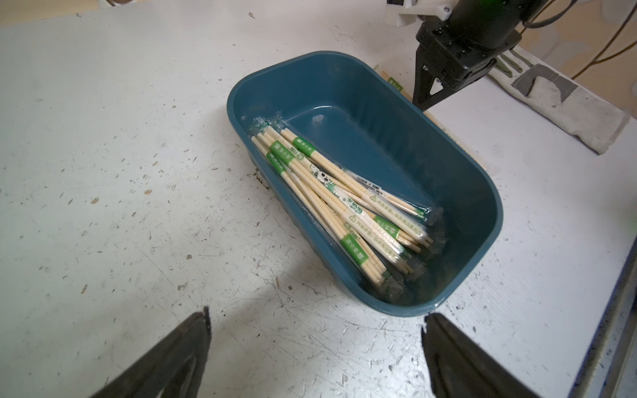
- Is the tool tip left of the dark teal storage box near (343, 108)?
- Yes
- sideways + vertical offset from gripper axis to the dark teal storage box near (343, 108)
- Right 3.6 centimeters, up 5.1 centimeters
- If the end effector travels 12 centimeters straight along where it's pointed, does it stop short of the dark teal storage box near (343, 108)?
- Yes
